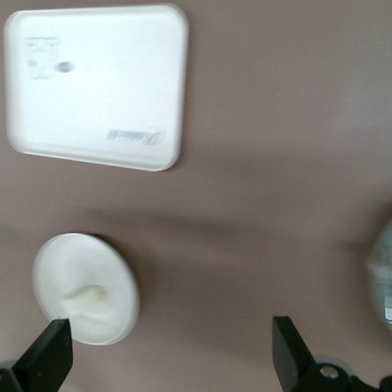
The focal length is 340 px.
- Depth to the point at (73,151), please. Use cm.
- Around 54 centimeters.
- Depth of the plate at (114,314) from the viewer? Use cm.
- Around 57 centimeters.
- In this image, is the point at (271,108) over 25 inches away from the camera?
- No.
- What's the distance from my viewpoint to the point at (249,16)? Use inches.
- Around 17 inches.
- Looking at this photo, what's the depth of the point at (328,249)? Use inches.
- Around 17 inches.
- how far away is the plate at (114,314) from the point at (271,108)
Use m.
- Around 0.42 meters.
